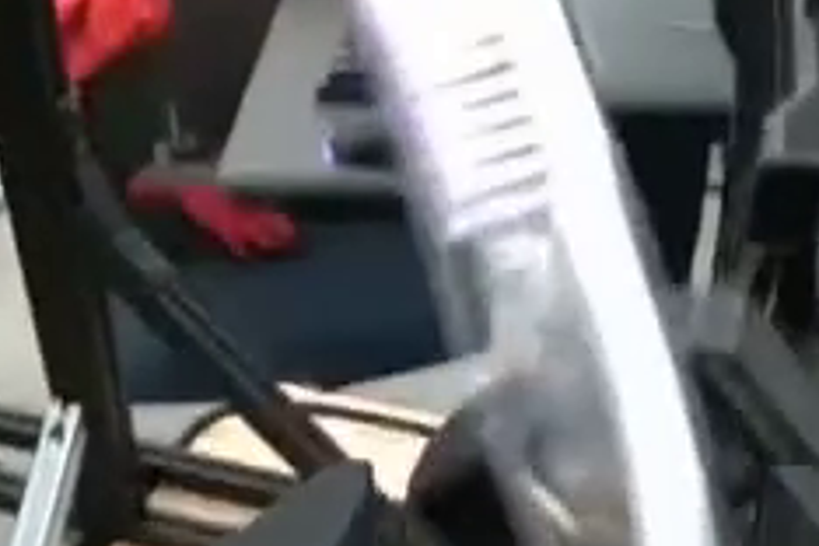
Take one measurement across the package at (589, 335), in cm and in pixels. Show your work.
Real size ≈ 1.8 cm
Edges: (490, 368), (660, 313)
Apparent size = sqrt((660 - 490)^2 + (368 - 313)^2) = 179 px
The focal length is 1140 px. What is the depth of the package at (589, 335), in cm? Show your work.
Depth = focal length * real size / apparent size = 1140 * 1.8 / 179 = 11.5 cm
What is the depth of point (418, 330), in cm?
143.8
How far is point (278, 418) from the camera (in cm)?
61.8
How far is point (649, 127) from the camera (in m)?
0.962
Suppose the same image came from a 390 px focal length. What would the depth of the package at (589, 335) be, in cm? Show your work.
Depth = focal length * real size / apparent size = 390 * 1.8 / 179 = 3.9 cm
